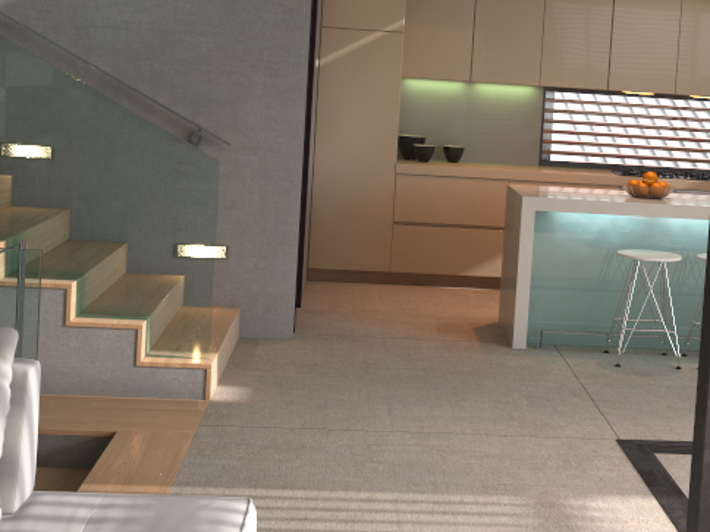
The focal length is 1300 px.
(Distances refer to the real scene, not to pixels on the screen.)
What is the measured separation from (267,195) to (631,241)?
2176 mm

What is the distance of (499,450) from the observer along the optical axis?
558 centimetres

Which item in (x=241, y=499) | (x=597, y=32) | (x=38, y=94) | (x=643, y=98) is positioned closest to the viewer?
(x=241, y=499)

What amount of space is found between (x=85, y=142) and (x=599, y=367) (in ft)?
10.0

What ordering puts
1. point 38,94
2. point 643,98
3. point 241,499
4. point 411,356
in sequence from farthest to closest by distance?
point 643,98 > point 411,356 > point 38,94 > point 241,499

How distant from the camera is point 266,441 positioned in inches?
220

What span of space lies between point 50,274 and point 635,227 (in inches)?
135

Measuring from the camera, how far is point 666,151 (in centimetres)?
1024

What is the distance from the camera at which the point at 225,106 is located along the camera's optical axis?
292 inches

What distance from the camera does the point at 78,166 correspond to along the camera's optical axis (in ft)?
20.1

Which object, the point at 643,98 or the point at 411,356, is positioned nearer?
the point at 411,356

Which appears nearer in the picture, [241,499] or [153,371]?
[241,499]

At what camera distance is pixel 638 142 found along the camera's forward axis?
33.6ft

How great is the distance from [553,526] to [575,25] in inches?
224

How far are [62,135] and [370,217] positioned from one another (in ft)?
12.3

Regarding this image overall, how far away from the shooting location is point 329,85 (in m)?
9.42

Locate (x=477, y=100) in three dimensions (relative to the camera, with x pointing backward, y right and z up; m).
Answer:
(-10.04, 0.95, 1.29)

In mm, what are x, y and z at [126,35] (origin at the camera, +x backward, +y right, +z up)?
(-7354, -1271, 1293)

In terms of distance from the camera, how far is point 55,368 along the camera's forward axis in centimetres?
619

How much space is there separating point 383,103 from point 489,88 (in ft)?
3.43

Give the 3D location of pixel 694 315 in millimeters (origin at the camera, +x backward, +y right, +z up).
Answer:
(-7542, 2001, -299)

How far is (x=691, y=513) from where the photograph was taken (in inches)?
155

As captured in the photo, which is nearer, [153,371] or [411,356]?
[153,371]
